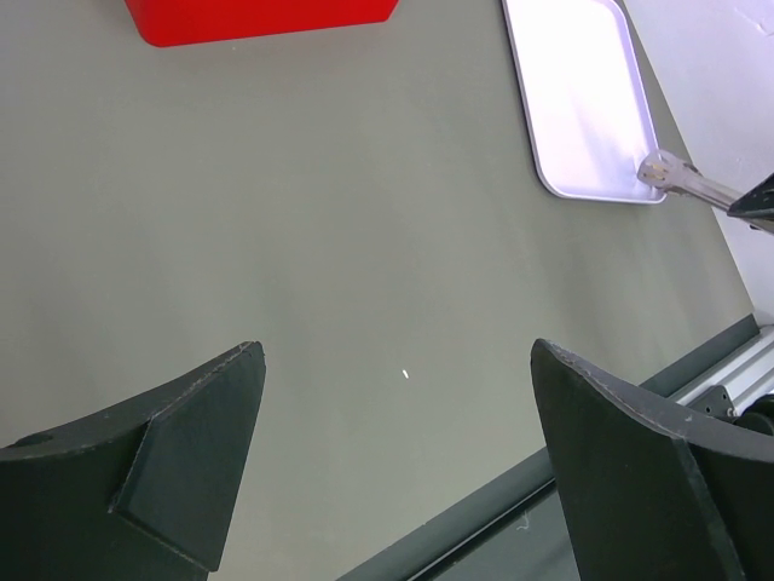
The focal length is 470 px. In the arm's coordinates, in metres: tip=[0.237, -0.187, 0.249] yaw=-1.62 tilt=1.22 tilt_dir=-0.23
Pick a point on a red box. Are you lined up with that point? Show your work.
Red box: pixel (167, 23)
Going straight down, the gripper lands at: (261, 401)
Gap right in the image: about -0.102 m
Gap up in the image: about 0.273 m
Image right, in the arm's axes = (cos(yaw), sin(yaw)) = (cos(-1.62), sin(-1.62)) = (-0.049, -0.999)
Image up, in the arm's axes = (-sin(yaw), cos(yaw)) = (0.999, -0.049)
Move = gap right * image right + gap up * image up = -0.102 * (-0.049, -0.999) + 0.273 * (0.999, -0.049) = (0.278, 0.089) m
Goal = tip + move = (0.237, -0.187) + (0.278, 0.089) = (0.515, -0.098) m
Length of the move = sqrt(0.278^2 + 0.089^2) = 0.292 m
Lined up (within 0.02 m)? 0.292 >= 0.02, so no
